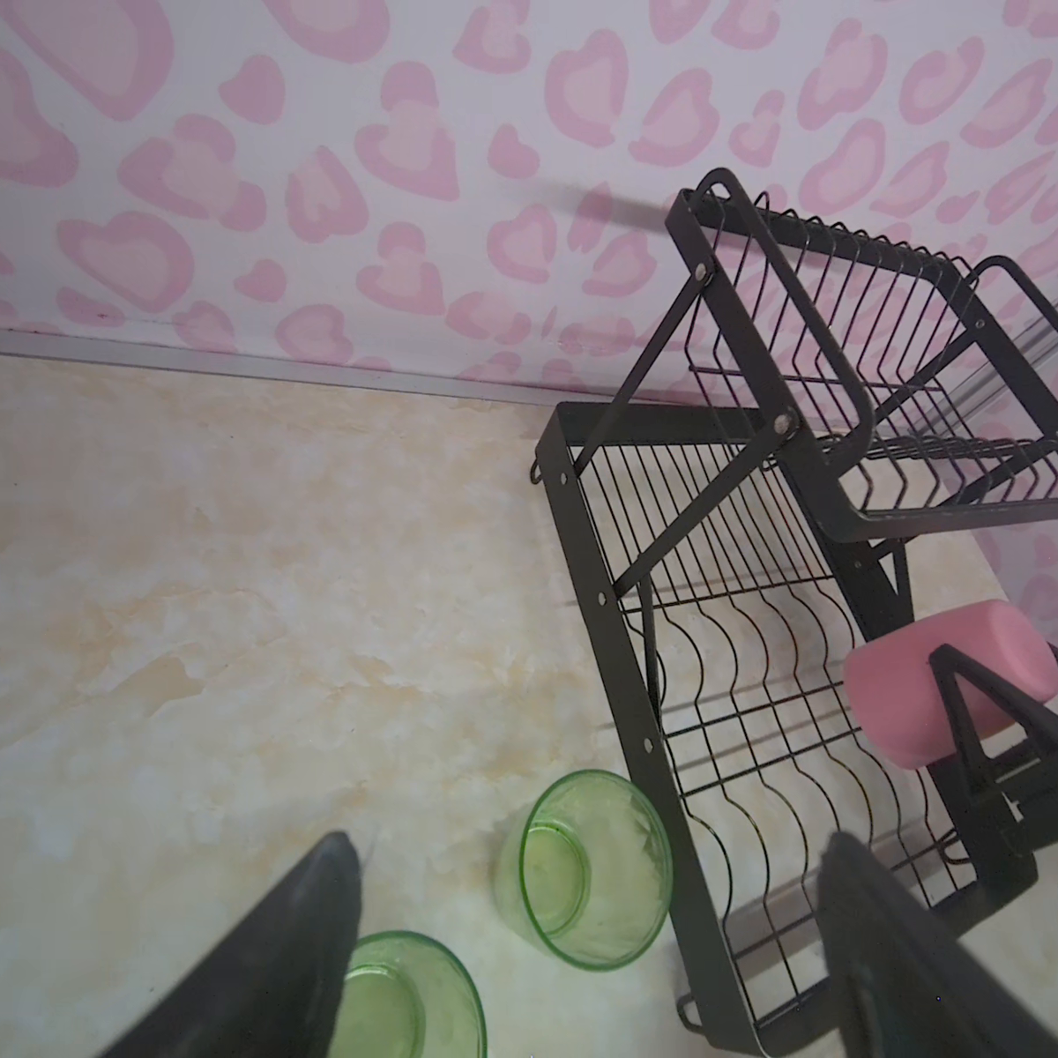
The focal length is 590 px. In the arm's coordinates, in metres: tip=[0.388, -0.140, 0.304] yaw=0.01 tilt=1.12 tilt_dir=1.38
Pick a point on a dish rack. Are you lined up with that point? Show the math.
Dish rack: at (685, 570)
Spot straight below the gripper: (363, 946)
Gap right in the picture ≈ 0.211 m
Gap up in the picture ≈ 0.251 m
Picture right, in the arm's axes = (cos(yaw), sin(yaw)) = (cos(0.01), sin(0.01)) = (1.000, 0.010)
Picture up, in the arm's axes = (-sin(yaw), cos(yaw)) = (-0.010, 1.000)
Move = gap right · picture right + gap up · picture up = 0.211 · (1.000, 0.010) + 0.251 · (-0.010, 1.000) = (0.208, 0.253) m
Goal = tip + move = (0.388, -0.140) + (0.208, 0.253) = (0.596, 0.113) m
Length of the move = √(0.208² + 0.253²) = 0.328 m
Lined up (within 0.02 m)? 0.328 ≥ 0.02, so no
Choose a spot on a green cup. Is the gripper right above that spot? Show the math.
Green cup: at (584, 861)
Spot straight below the gripper: (363, 946)
Gap right in the picture ≈ 0.125 m
Gap up in the picture ≈ 0.042 m
Picture right, in the arm's axes = (cos(yaw), sin(yaw)) = (cos(0.01), sin(0.01)) = (1.000, 0.010)
Picture up, in the arm's axes = (-sin(yaw), cos(yaw)) = (-0.010, 1.000)
Move = gap right · picture right + gap up · picture up = 0.125 · (1.000, 0.010) + 0.042 · (-0.010, 1.000) = (0.125, 0.043) m
Goal = tip + move = (0.388, -0.140) + (0.125, 0.043) = (0.513, -0.097) m
Length of the move = √(0.125² + 0.043²) = 0.132 m
Lined up (within 0.02 m)? 0.132 ≥ 0.02, so no
